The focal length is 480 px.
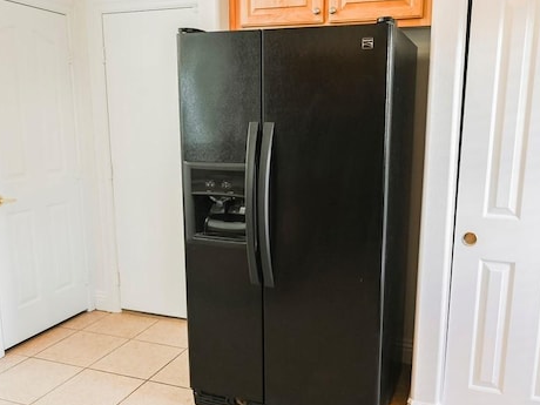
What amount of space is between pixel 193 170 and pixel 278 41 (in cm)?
67

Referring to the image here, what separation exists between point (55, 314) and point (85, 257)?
1.44ft

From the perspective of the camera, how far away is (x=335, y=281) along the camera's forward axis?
78.9 inches

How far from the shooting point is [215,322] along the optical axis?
2265mm

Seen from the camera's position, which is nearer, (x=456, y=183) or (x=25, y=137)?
(x=456, y=183)

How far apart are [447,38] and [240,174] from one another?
1.01 metres

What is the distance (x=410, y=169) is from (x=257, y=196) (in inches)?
37.7

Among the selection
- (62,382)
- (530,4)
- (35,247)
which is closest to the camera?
(530,4)

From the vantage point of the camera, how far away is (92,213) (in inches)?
141

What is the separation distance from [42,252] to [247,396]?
1.81m

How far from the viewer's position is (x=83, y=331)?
10.9 ft

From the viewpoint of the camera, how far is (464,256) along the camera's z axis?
2.03m

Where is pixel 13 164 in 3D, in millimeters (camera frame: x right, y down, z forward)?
(-1556, -227, 3022)

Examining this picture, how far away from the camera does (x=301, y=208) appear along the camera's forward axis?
78.7 inches

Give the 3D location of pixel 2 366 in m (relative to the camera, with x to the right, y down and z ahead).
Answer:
(-1.55, 0.96, 2.86)

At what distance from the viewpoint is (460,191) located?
1.99 m

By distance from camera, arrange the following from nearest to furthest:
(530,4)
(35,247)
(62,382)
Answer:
(530,4) → (62,382) → (35,247)

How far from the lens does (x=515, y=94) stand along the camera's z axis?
6.11 ft

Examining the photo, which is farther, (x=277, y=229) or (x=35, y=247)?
(x=35, y=247)

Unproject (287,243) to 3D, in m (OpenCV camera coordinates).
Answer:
(0.07, 0.18, 2.05)

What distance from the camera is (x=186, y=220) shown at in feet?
7.25

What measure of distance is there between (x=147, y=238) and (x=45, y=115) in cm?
104
